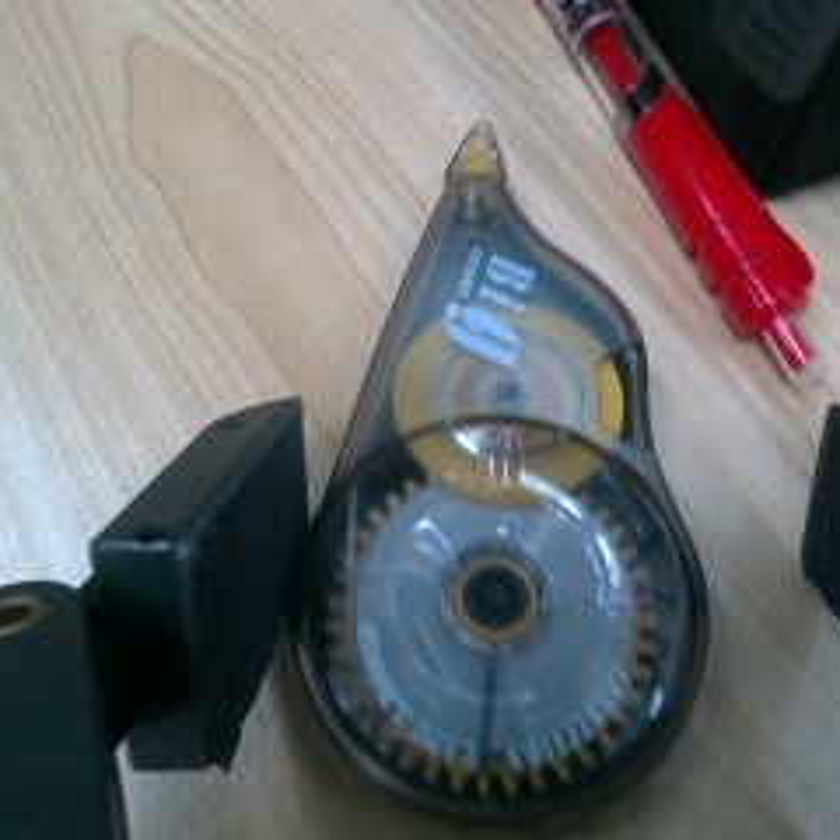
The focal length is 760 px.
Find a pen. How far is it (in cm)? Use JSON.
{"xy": [747, 257], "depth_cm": 11.9}
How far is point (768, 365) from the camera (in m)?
0.121
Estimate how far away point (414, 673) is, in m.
0.076
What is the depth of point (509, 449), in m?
0.081
